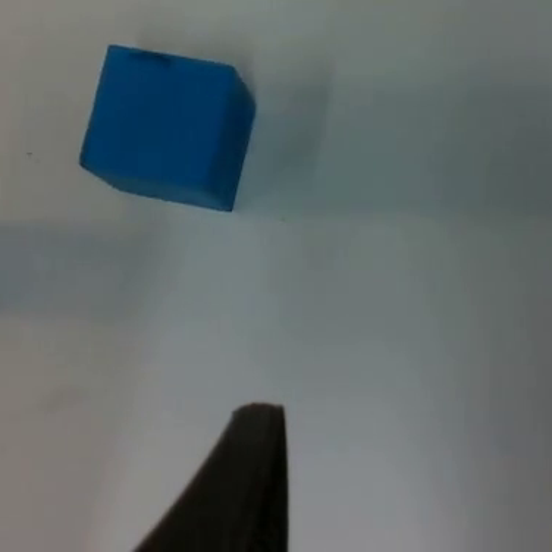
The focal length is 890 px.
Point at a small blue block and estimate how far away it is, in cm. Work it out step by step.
Location: (171, 122)
Edges: (93, 110), (246, 144)
Span in pixels = √((246 − 93)² + (144 − 110)²) = 157 px
Real span ≈ 6.2 cm
Depth = focal length × real span ÷ span in pixels = 890 × 6.2 ÷ 157 = 35.1 cm
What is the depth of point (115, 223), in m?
0.38
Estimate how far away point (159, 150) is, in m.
0.33
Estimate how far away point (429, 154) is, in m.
0.37
